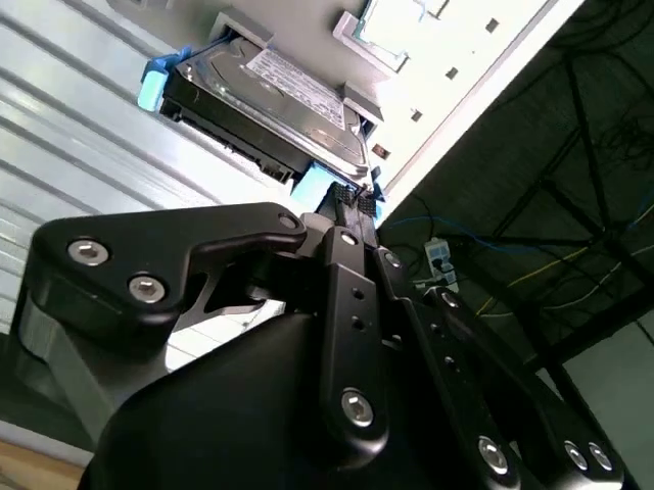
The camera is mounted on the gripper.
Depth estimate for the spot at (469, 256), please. Looking through the camera, the spot at (469, 256) is about 1.35 m away.
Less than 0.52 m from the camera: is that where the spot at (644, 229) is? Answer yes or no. No.
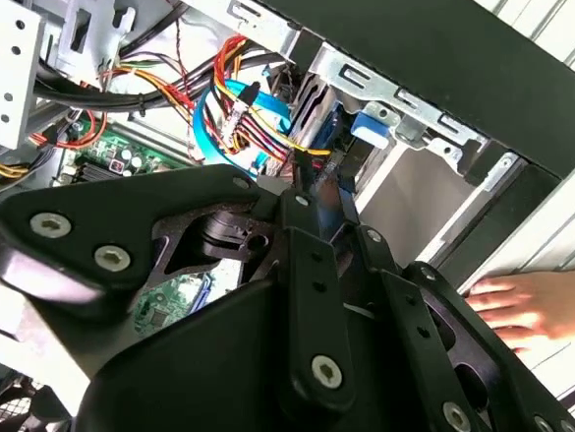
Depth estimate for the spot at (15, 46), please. Looking through the camera, the spot at (15, 46) is about 0.15 m away.
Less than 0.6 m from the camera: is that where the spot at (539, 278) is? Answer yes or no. Yes.
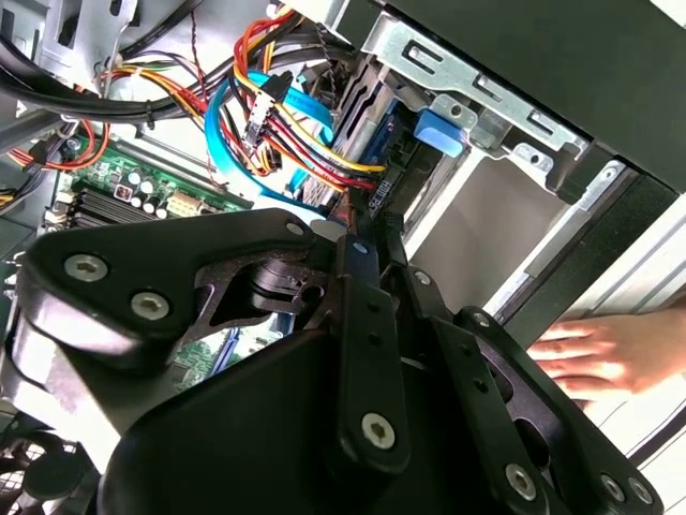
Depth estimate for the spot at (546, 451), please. Looking through the camera, the spot at (546, 451) is about 0.09 m away.
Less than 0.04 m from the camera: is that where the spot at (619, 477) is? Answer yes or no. No.
